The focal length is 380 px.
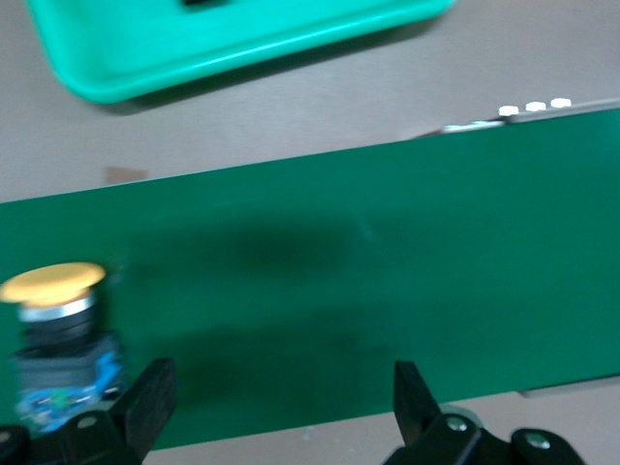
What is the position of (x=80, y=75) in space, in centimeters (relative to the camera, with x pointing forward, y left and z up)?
(22.2, 13.9, 9.5)

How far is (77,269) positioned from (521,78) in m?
0.294

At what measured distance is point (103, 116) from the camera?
0.246m

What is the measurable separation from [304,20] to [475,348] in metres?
0.224

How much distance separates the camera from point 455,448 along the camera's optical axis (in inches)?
3.73

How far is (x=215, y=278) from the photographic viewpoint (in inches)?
7.65

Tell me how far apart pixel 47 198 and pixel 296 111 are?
0.497ft

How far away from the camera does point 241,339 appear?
0.657ft

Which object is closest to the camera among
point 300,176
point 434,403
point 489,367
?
point 434,403

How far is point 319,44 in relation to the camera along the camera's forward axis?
0.737 feet

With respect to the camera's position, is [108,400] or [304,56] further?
[304,56]

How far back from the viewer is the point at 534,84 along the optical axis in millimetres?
253

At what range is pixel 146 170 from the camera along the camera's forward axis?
25.2 cm

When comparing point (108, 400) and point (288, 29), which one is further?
point (288, 29)

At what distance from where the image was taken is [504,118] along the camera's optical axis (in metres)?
0.193

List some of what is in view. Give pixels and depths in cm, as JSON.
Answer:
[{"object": "green tray", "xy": [241, 48], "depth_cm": 22.7}]

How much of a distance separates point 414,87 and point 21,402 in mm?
286

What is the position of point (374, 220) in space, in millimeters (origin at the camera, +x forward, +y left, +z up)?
(193, -32, 7)
